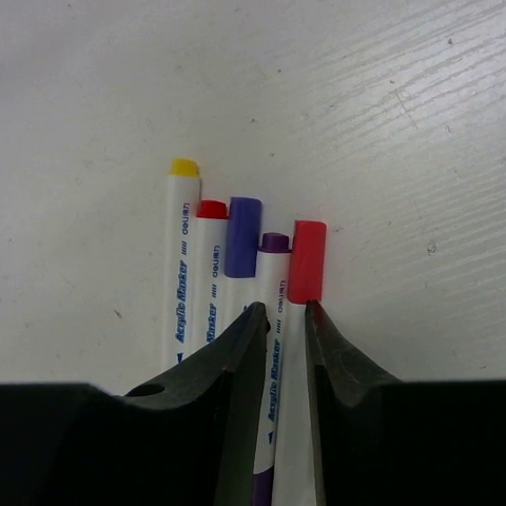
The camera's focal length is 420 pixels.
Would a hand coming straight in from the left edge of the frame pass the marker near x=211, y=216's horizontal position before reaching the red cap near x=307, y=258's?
yes
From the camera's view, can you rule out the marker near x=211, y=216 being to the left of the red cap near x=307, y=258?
no
